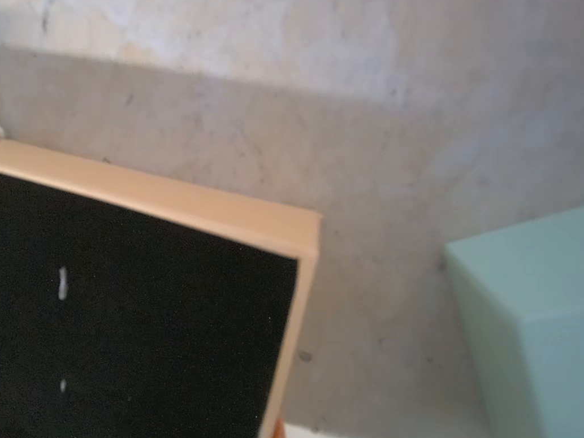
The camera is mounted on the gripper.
pixel 342,59 camera range: 8.7 centimeters
pixel 371,369 depth from viewpoint: 10.2 centimeters
camera depth of pixel 381,239: 9.5 centimeters
